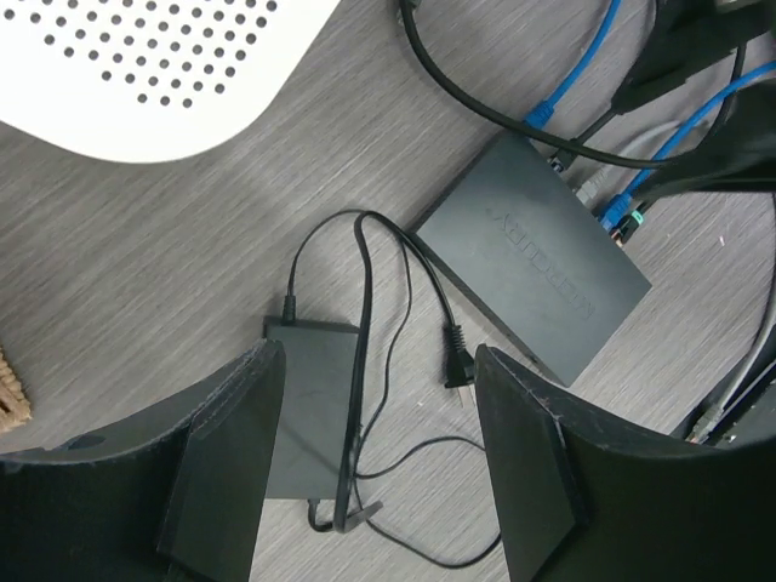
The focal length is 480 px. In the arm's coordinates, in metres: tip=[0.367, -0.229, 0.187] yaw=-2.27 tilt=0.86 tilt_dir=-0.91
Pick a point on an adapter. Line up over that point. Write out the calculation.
Adapter: pixel (313, 400)
Going straight down, the gripper lands at: (321, 310)
Error right in the picture ~ -0.009 m
Error up in the picture ~ -0.051 m
Picture right, in the arm's axes = (cos(yaw), sin(yaw)) = (cos(-2.27), sin(-2.27)) = (-0.644, -0.765)
Picture up, in the arm's axes = (-sin(yaw), cos(yaw)) = (0.765, -0.644)
Move = error right * picture right + error up * picture up = -0.009 * (-0.644, -0.765) + (-0.051) * (0.765, -0.644) = (-0.033, 0.040) m
Target = tip + move = (0.367, -0.229) + (-0.033, 0.040) = (0.334, -0.189) m
Length of the move = sqrt((-0.033)**2 + 0.040**2) = 0.052 m
Already lined up (within 0.02 m)? 0.052 >= 0.02, so no
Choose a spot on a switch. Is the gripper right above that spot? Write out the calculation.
Switch: pixel (534, 261)
Going straight down, the gripper lands at: (321, 310)
Error right in the picture ~ 0.140 m
Error up in the picture ~ 0.032 m
Picture right, in the arm's axes = (cos(yaw), sin(yaw)) = (cos(-2.27), sin(-2.27)) = (-0.644, -0.765)
Picture up, in the arm's axes = (-sin(yaw), cos(yaw)) = (0.765, -0.644)
Move = error right * picture right + error up * picture up = 0.140 * (-0.644, -0.765) + 0.032 * (0.765, -0.644) = (-0.066, -0.128) m
Target = tip + move = (0.367, -0.229) + (-0.066, -0.128) = (0.301, -0.357) m
Length of the move = sqrt((-0.066)**2 + (-0.128)**2) = 0.144 m
Lined up (within 0.02 m)? 0.144 >= 0.02, so no
